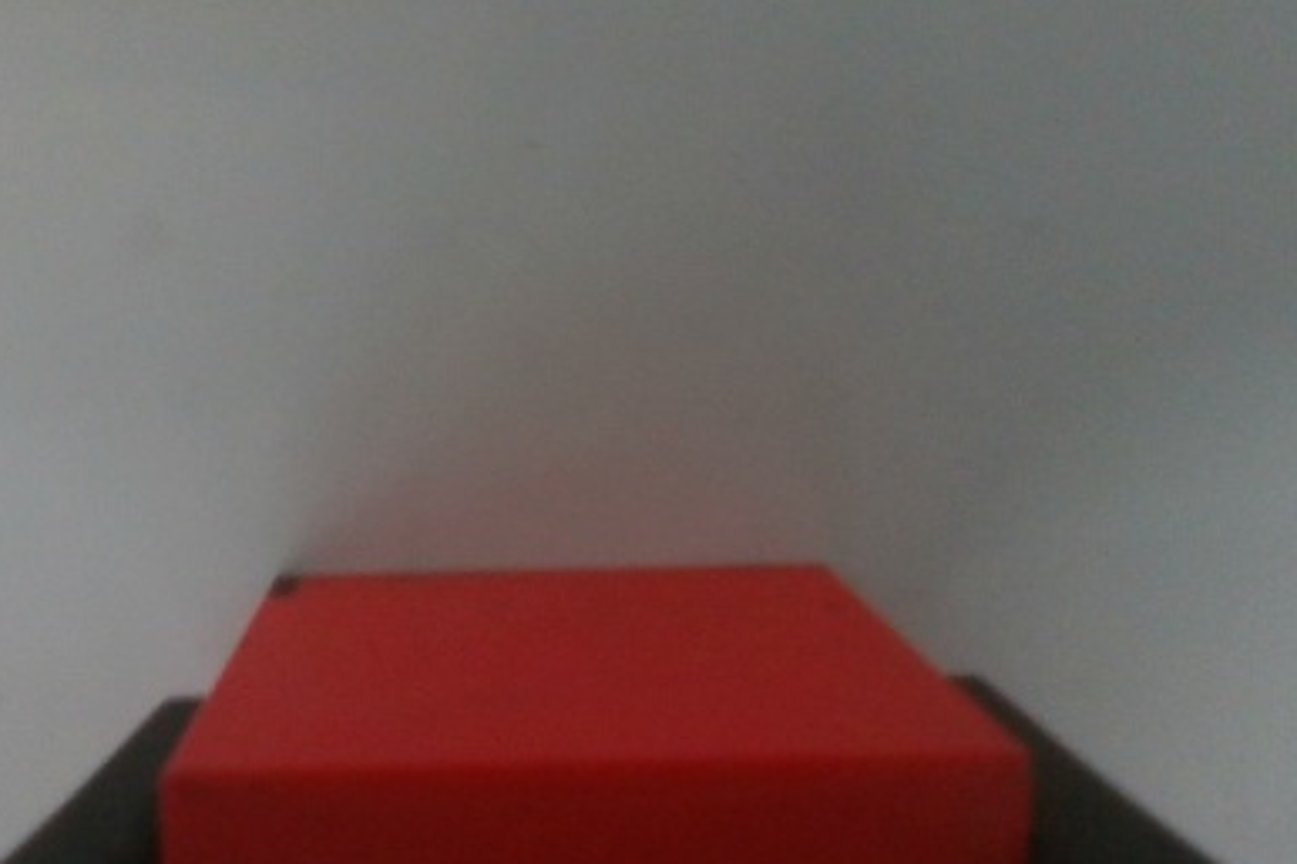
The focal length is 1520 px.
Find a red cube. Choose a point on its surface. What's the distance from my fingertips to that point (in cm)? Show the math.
Where the fingertips would meet: at (581, 800), depth ≈ 11.9 cm
Red cube: at (609, 798), depth ≈ 9.4 cm
Ahead = object depth - fingertip depth = 9.4 - 11.9 = -2.5 cm
Right of the fingertips ≈ 0.1 cm
Down from the fingertips ≈ -0.6 cm
Distance = sqrt(ahead^2 + right^2 + down^2) = sqrt((-2.5)^2 + 0.1^2 + (-0.6)^2) = 2.6 cm
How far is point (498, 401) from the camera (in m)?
0.142
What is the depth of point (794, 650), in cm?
11.9
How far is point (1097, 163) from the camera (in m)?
0.143
